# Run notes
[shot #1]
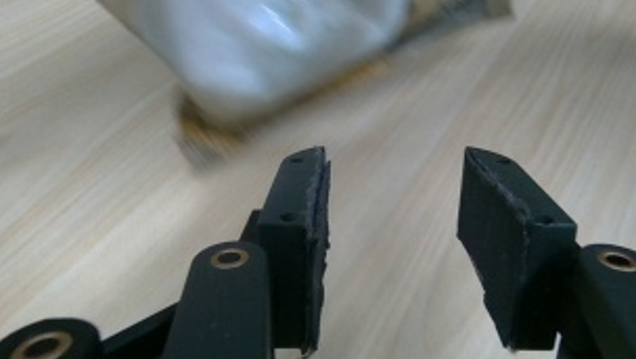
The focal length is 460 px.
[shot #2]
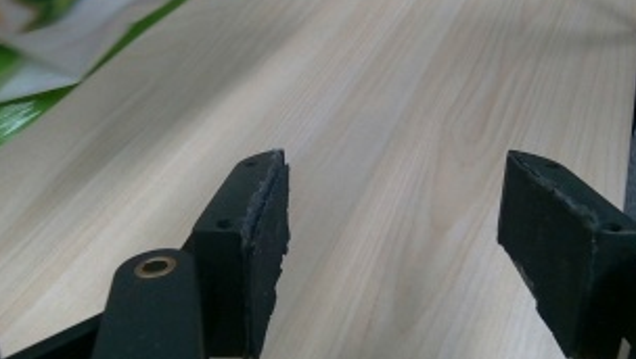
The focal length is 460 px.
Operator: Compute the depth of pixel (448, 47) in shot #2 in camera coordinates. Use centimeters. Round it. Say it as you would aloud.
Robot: Twenty-five centimetres.
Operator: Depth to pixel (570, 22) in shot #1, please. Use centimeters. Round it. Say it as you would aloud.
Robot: Twenty-five centimetres.
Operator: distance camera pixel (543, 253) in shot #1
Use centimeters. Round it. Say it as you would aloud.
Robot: Seven centimetres.
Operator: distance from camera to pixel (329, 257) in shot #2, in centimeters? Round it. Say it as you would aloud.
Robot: Eighteen centimetres.
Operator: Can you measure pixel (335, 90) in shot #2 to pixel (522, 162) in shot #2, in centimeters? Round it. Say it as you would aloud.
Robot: Fifteen centimetres.
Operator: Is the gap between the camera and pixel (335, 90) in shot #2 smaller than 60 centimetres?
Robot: Yes.
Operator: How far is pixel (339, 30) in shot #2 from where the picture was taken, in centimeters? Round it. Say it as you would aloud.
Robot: Twenty-six centimetres.
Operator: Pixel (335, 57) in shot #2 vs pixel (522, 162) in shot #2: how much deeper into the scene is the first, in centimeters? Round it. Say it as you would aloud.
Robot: Fifteen centimetres.
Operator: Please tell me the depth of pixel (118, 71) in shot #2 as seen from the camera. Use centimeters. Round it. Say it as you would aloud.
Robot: Twenty-four centimetres.
